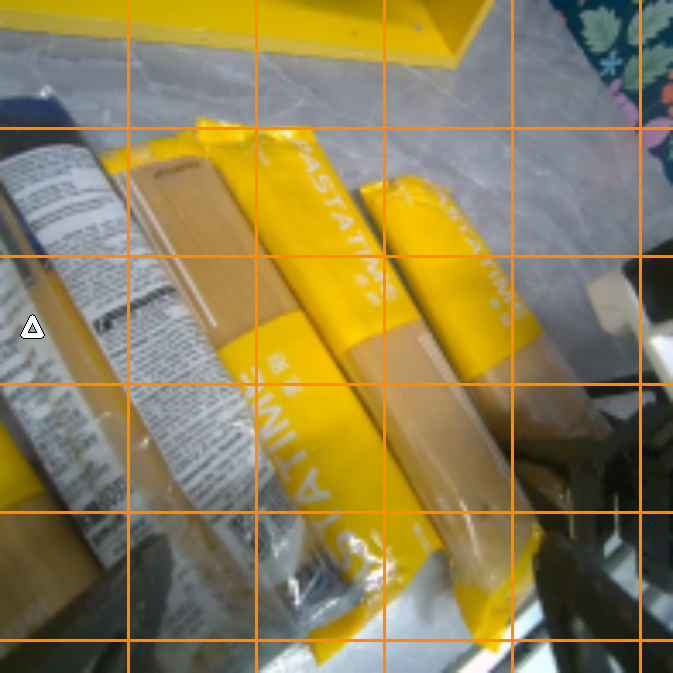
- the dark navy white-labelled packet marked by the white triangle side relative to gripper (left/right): left
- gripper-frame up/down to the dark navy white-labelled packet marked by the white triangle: up by 2.4 centimetres
